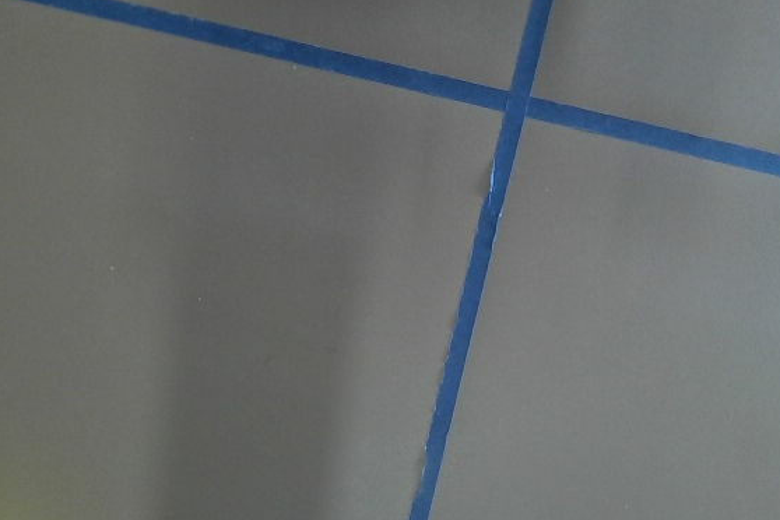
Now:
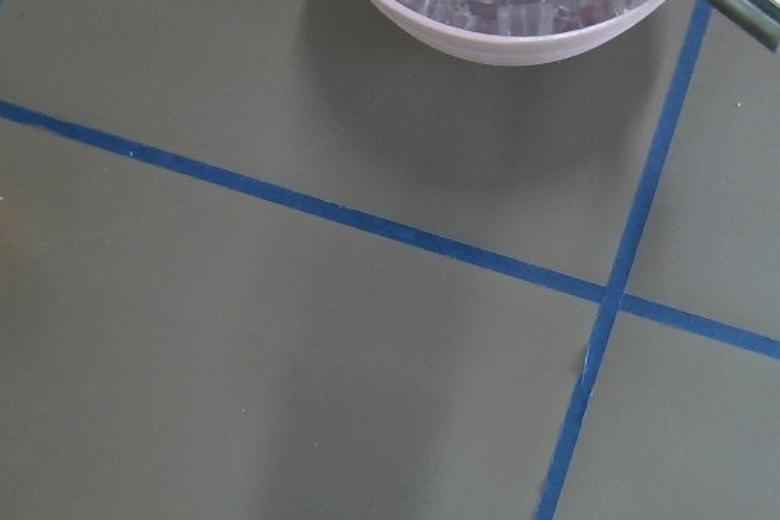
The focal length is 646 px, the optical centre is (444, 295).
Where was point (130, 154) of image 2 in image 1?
out of view
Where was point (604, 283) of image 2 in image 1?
[507, 86]
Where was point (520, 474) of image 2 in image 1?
[429, 310]
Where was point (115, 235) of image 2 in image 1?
out of view
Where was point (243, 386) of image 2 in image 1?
[109, 241]
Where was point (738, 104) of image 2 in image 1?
out of view
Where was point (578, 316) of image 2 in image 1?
[479, 128]
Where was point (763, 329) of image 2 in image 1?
[687, 125]
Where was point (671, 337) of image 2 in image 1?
[585, 143]
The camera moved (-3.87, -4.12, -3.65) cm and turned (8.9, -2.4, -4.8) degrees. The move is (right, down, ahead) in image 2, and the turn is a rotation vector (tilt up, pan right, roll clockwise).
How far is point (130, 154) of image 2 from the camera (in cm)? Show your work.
Same point in image 1: out of view, so can't triangulate
Estimated depth: about 37.7 cm
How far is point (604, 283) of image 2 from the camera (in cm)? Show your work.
Same point in image 1: (507, 86)
Lens distortion: small
Without the rotation = (507, 86) rotated by (-8.9, 2.4, 4.8) degrees = (544, 198)
Parallax in y = 198 - 283 = -85 px
Pixels from centre = 198 - 295 = -97 px
Depth = (focal length * move down - pixels from centre * move ahead) / parallax = (646 * (-4.12) - (-97) * (-3.65)) / (-85) = (-2661.52 - 354.05) / (-85) = -3015.57 / (-85) = 35.5 cm
